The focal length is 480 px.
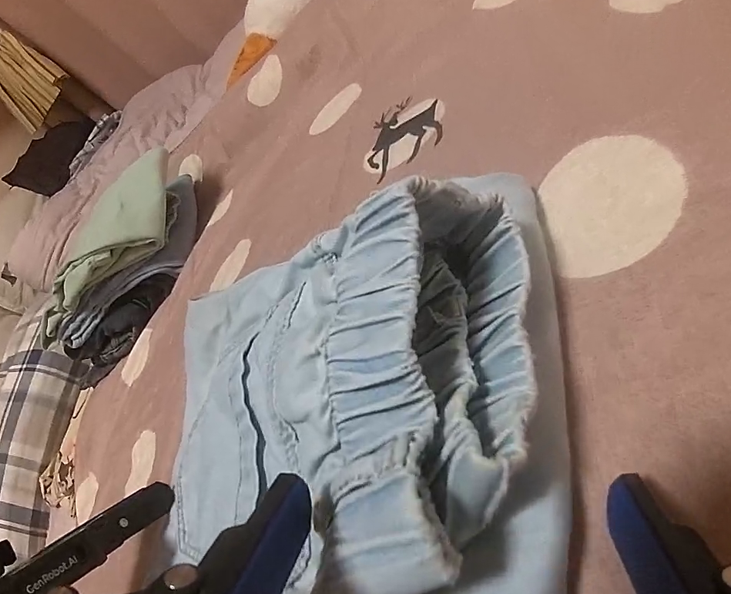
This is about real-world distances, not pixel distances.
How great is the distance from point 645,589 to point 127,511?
0.800 feet

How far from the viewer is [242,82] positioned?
60.9cm

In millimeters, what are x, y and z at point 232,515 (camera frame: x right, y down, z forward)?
(-55, 81, 165)

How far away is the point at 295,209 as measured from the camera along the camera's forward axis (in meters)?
0.375

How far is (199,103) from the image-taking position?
1002mm

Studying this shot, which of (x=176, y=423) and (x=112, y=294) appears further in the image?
(x=112, y=294)

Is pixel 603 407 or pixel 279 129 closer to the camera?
pixel 603 407

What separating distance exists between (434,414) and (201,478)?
0.145 meters

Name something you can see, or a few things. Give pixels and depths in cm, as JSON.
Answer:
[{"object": "ruffled elastic waistband", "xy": [430, 347], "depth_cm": 12.5}]

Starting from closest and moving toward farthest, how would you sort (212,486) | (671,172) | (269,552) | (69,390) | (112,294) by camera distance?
(269,552) < (671,172) < (212,486) < (112,294) < (69,390)

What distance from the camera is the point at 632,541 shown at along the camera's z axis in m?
0.076

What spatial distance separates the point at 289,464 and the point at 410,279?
0.245 feet

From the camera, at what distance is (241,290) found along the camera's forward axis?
25.7 cm

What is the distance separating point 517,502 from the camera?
105mm

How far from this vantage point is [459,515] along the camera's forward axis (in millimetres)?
96

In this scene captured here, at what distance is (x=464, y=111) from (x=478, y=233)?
0.163 m

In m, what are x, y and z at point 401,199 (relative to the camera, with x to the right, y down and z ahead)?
(0.010, -0.028, 0.131)

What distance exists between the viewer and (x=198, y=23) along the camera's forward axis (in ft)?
4.130
